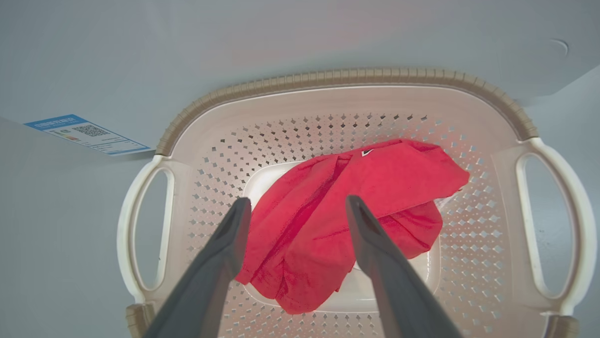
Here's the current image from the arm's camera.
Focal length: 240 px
Operator: Please report the distance between the lens and pixel x=87, y=173.
[A] 30.2 cm [B] 54.3 cm [C] 97.6 cm
Robot: A
Operator: How far is pixel x=53, y=227 from me, looking through this camera?
[A] 28.7 cm [B] 61.7 cm
Robot: A
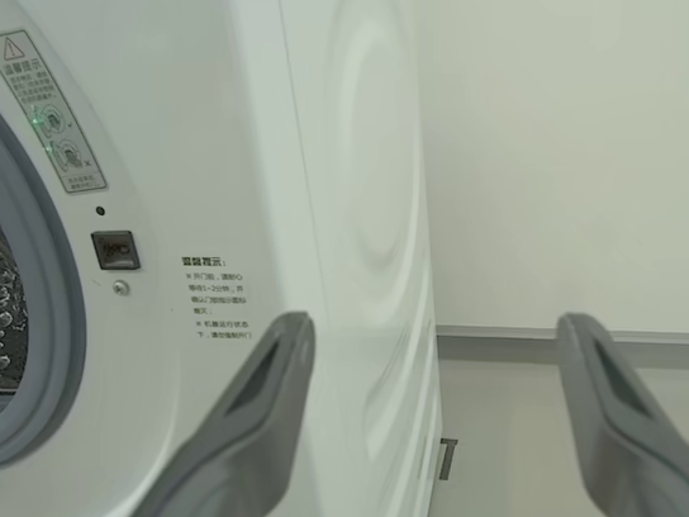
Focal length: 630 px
Operator: Please report the distance between the lens and pixel x=383, y=475.
[A] 49.4 cm [B] 106.2 cm
Robot: A
Operator: How far is pixel x=79, y=213 from me, looking through this camera?
[A] 59.0 cm [B] 33.3 cm
Robot: B
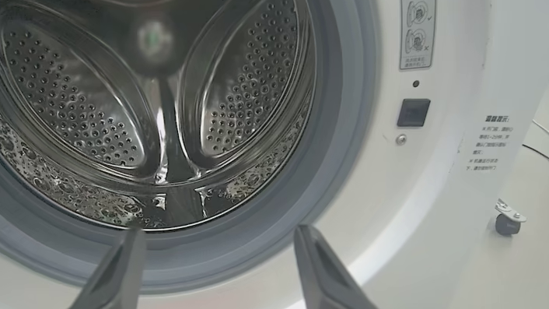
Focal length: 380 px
Operator: Please report the distance between the lens and pixel x=487, y=100.
[A] 42.8 cm [B] 28.4 cm
Robot: B
Operator: How far is pixel x=275, y=253 from me, looking through this camera?
[A] 32.0 cm [B] 68.5 cm [C] 313.9 cm [D] 146.7 cm
Robot: A
